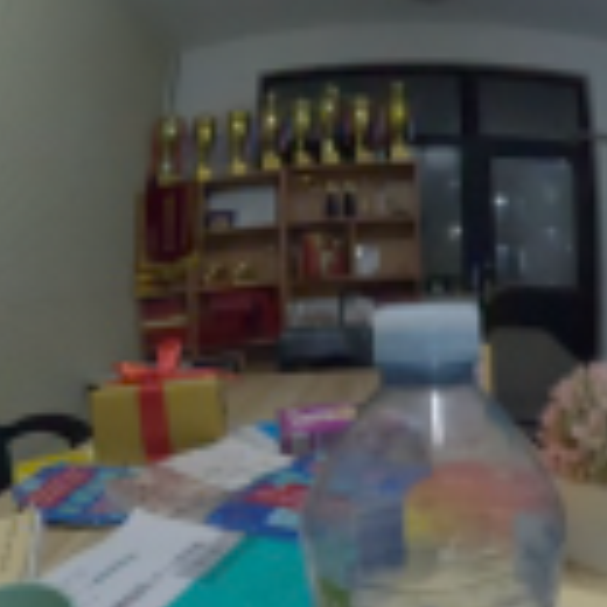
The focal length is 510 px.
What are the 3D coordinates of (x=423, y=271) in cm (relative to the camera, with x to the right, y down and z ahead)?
(79.1, -23.0, 339.7)

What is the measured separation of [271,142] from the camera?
3.311 m

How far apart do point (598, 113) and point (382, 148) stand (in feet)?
5.285

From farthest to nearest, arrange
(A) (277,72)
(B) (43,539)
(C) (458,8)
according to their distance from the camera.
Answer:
(A) (277,72)
(C) (458,8)
(B) (43,539)

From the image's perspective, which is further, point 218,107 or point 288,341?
point 218,107

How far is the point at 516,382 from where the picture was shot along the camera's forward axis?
84.32 inches

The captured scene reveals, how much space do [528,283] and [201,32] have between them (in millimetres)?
3084

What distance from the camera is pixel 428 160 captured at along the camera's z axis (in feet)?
11.147

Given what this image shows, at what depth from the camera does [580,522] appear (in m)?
0.313

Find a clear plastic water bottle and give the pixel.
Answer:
(434,604)

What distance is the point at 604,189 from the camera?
312.4 cm

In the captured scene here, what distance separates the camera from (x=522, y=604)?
9.2 centimetres

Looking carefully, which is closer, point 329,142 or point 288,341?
point 288,341

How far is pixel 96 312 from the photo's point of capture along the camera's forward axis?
9.435ft

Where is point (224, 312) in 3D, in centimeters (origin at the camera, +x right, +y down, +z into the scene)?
(-50.6, 3.8, 325.2)

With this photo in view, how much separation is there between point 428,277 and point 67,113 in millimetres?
2566

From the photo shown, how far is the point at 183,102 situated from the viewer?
3644mm

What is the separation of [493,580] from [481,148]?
11.925 ft
